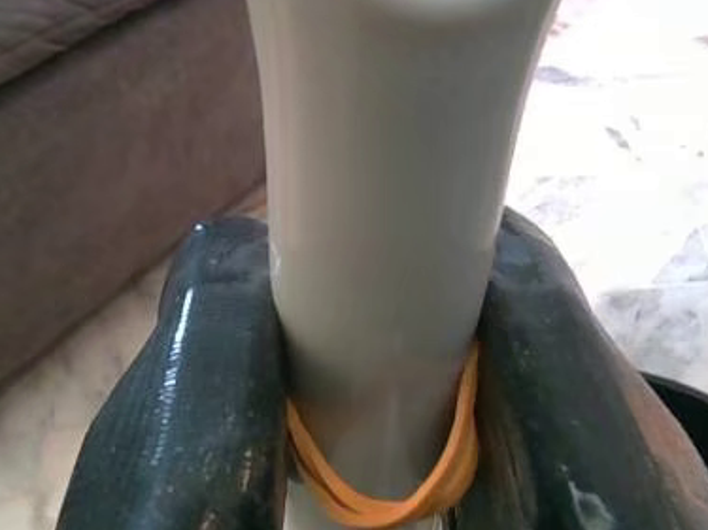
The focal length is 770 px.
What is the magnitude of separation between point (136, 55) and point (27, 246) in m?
0.265

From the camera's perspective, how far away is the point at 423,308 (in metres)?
0.066

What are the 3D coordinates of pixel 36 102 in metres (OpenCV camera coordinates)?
(-0.356, -0.182, 0.832)

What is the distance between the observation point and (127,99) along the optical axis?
0.919 metres

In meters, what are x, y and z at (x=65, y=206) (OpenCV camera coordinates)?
(-0.351, -0.071, 0.911)

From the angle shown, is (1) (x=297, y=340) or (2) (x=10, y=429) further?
(2) (x=10, y=429)

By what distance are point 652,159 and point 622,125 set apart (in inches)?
4.80

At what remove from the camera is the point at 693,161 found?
139.5cm

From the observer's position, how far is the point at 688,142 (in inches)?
56.78

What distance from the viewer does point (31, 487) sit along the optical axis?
3.185ft

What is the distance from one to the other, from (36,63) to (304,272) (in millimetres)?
860

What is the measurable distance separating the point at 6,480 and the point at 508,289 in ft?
3.437

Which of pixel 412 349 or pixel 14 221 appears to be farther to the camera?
pixel 14 221

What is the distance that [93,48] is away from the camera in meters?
0.862

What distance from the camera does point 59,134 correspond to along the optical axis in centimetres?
86.4

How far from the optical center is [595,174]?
1383mm

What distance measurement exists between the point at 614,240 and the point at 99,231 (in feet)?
2.591

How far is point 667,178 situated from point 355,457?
141.1 cm

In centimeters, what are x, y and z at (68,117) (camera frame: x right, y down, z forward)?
(-33.2, -17.1, 86.6)

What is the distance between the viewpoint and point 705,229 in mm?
1259
